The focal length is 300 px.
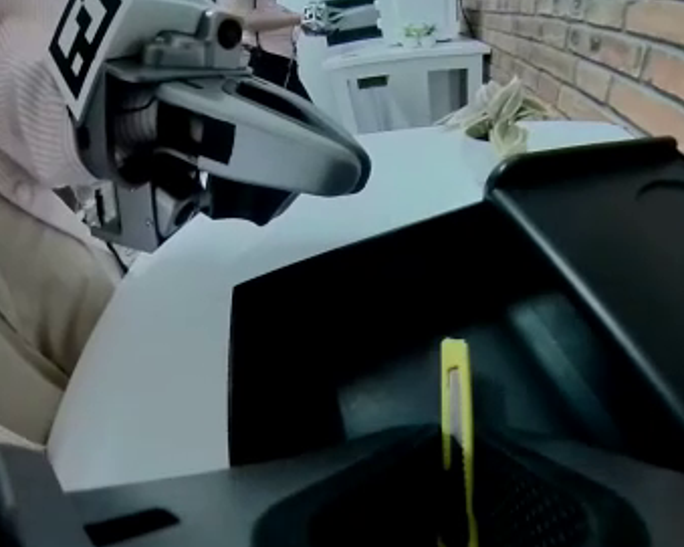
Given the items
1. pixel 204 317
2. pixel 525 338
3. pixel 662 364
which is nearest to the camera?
pixel 662 364

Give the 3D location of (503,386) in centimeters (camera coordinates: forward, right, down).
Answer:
(12.7, 7.5, 5.6)

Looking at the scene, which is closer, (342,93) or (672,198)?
(672,198)

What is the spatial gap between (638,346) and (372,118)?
1.510 metres

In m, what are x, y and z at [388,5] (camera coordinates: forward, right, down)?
(0.969, 0.086, -1.024)

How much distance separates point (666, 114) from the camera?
0.190 meters

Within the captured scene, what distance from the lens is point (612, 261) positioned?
0.079 metres

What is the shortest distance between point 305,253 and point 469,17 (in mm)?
1548

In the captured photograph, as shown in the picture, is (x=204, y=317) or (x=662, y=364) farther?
(x=204, y=317)

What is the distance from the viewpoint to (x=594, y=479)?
0.045 metres

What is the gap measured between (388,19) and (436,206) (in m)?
1.203

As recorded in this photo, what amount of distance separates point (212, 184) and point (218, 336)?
0.103 m

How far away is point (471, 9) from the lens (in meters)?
1.044

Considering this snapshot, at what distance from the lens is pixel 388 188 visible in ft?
0.957

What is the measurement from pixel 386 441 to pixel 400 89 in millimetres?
1577

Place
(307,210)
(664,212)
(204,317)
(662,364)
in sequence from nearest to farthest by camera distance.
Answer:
(662,364) → (664,212) → (204,317) → (307,210)

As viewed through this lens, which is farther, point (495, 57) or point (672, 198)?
point (495, 57)

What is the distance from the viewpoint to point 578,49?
1.145 ft

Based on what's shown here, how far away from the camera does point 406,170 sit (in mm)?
307

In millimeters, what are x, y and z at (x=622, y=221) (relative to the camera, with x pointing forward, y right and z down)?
(88, 112, -24)

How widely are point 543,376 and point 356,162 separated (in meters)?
0.141

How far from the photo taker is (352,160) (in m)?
0.145

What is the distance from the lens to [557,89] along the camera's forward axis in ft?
1.471
